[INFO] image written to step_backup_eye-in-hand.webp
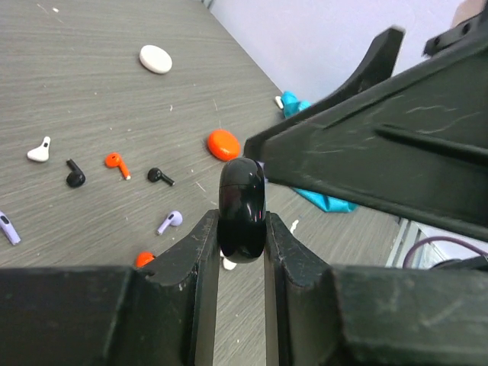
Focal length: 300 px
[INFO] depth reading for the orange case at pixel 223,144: 42 cm
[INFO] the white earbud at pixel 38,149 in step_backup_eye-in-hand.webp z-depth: 28 cm
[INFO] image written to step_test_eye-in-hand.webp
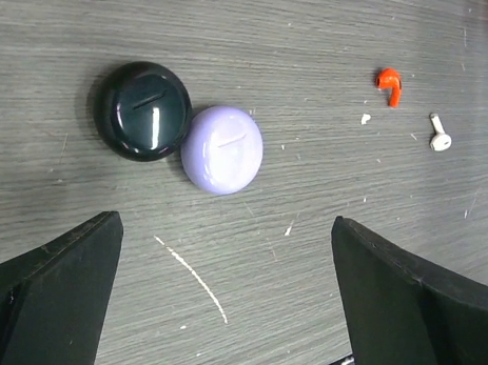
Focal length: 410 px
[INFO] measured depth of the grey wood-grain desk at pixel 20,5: 18 cm
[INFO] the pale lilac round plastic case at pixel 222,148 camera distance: 22 cm
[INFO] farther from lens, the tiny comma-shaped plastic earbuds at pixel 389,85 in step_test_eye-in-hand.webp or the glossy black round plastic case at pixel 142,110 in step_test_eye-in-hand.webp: the tiny comma-shaped plastic earbuds
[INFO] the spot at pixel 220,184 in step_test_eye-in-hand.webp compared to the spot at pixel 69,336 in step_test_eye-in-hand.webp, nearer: the spot at pixel 69,336 in step_test_eye-in-hand.webp
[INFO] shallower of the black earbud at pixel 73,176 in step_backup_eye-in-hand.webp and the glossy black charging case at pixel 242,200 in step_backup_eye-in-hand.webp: the glossy black charging case
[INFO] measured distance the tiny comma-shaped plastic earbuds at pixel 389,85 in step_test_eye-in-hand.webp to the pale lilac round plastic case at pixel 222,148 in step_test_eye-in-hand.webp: 16 cm
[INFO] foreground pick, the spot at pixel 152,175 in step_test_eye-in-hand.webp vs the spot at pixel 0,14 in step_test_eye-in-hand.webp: the spot at pixel 0,14 in step_test_eye-in-hand.webp
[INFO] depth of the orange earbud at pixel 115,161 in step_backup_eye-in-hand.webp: 32 cm
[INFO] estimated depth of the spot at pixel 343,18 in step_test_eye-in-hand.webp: 29 cm
